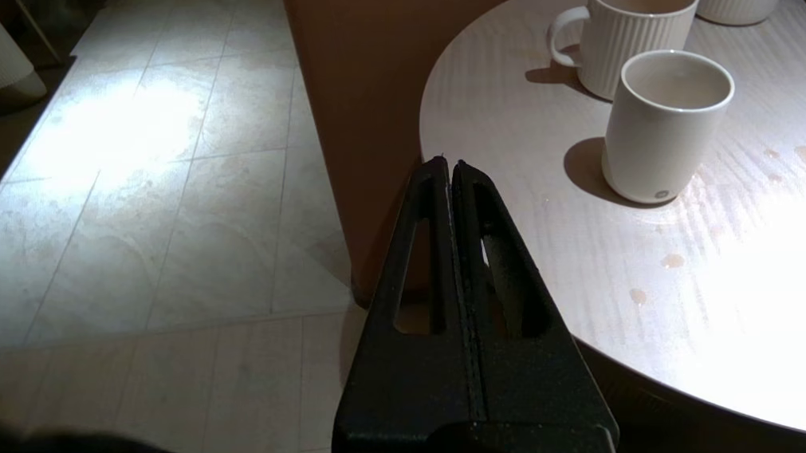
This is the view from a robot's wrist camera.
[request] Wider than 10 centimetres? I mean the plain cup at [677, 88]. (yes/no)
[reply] No
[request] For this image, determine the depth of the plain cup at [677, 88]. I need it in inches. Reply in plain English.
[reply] Relative to the camera, the plain cup at [677, 88] sits at a depth of 15.5 inches.
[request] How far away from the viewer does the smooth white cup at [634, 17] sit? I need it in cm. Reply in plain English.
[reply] The smooth white cup at [634, 17] lies at roughly 44.1 centimetres from the camera.
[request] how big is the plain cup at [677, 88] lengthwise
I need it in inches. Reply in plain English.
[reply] From one end to the other, the plain cup at [677, 88] is roughly 4.7 inches.
